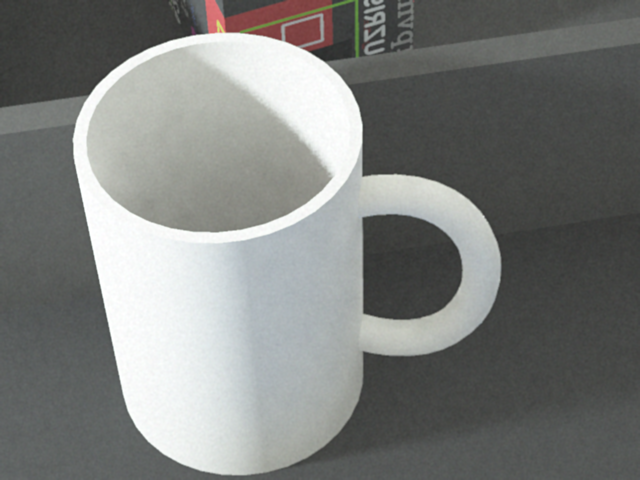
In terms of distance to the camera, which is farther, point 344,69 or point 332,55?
point 332,55

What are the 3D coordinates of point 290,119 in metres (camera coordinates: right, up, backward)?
(-0.008, 0.032, -0.428)

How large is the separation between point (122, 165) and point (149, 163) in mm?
12

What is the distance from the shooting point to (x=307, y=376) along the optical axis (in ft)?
1.383

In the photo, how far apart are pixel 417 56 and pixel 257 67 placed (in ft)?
0.171

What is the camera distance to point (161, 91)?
0.420m

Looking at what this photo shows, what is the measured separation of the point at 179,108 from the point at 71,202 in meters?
0.050

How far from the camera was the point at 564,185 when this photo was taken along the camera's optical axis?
0.489 meters

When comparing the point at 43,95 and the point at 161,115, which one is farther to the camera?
the point at 43,95

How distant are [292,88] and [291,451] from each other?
0.334 ft

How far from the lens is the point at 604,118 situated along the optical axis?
18.44 inches

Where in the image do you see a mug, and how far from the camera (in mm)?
(268, 297), 388 mm

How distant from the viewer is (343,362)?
0.434m

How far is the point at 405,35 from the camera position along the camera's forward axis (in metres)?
0.524

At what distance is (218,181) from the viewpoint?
45.3 cm

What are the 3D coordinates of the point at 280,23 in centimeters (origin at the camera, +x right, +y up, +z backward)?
(-1.2, 6.8, -49.9)

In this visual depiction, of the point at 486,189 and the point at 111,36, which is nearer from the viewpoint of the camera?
the point at 486,189

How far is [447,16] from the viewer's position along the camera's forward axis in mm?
562
